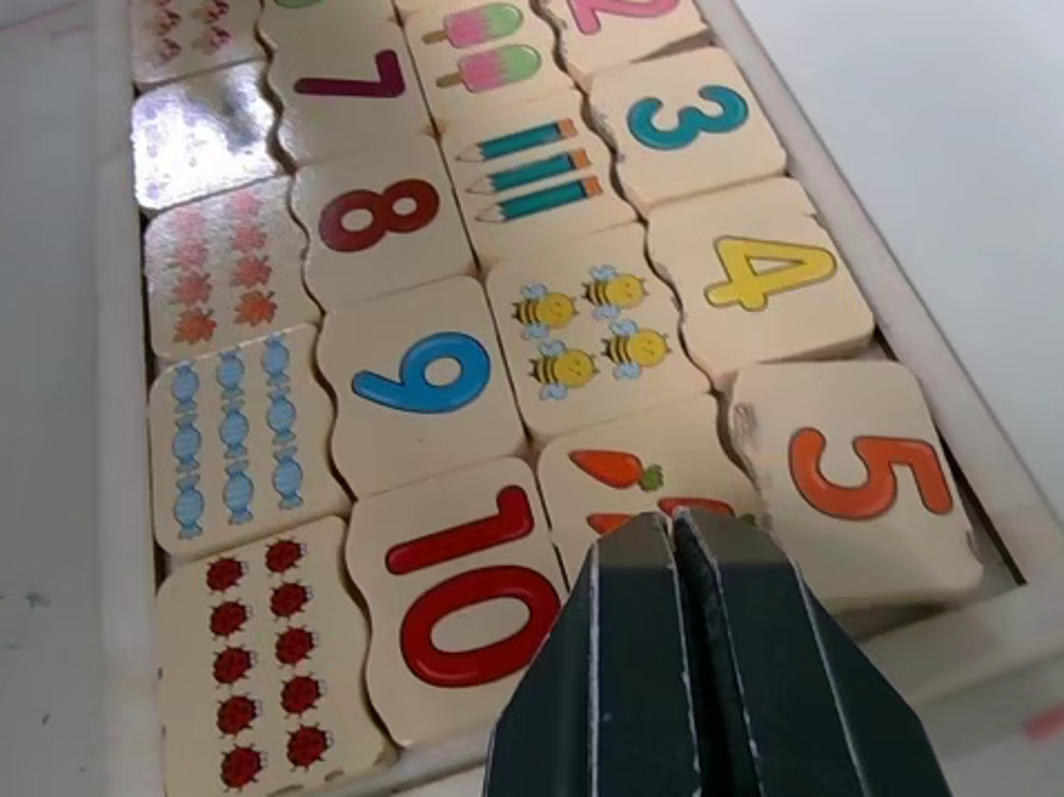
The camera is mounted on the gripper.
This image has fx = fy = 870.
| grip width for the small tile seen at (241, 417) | 3 centimetres |
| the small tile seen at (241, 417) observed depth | 13 centimetres |
